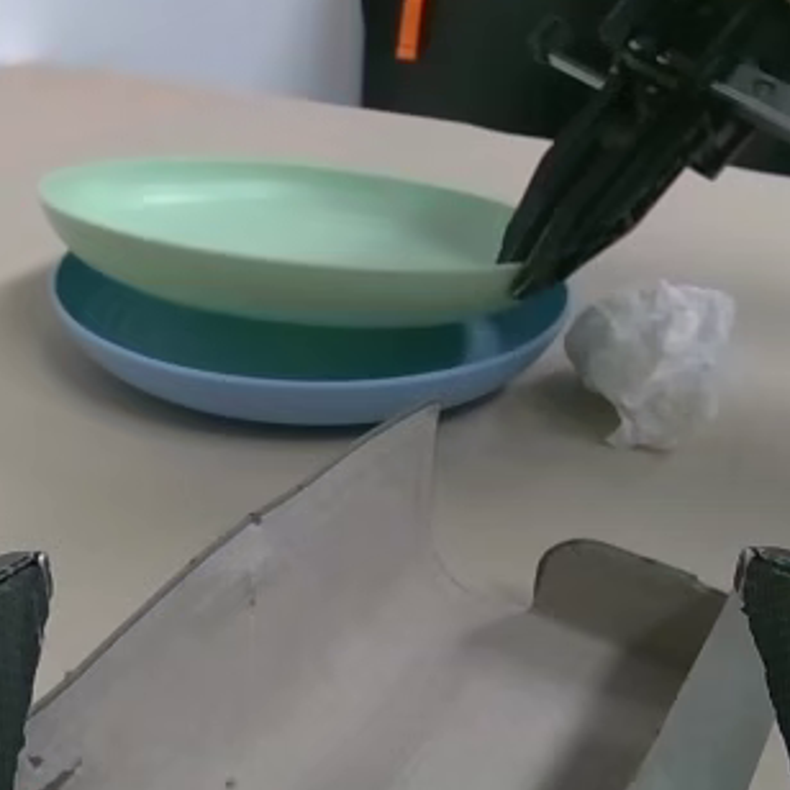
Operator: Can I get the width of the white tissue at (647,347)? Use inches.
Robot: 1.8 in
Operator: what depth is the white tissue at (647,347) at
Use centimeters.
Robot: 30.5 cm
